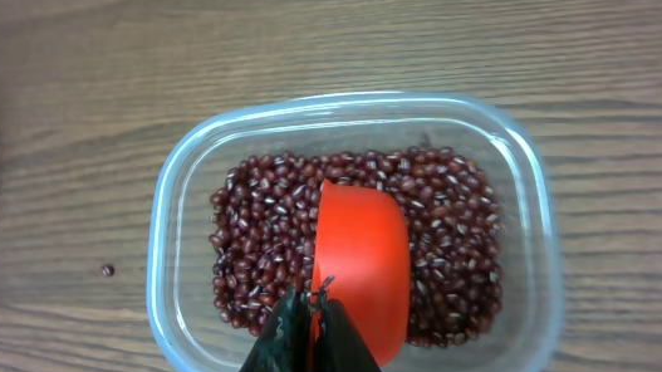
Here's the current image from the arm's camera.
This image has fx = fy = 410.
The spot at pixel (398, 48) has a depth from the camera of 9.6 inches.
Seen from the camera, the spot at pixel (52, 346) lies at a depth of 9.9 inches.
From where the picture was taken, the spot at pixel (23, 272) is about 10.5 inches away.
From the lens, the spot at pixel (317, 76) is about 9.9 inches away.
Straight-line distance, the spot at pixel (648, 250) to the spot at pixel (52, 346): 13.3 inches.
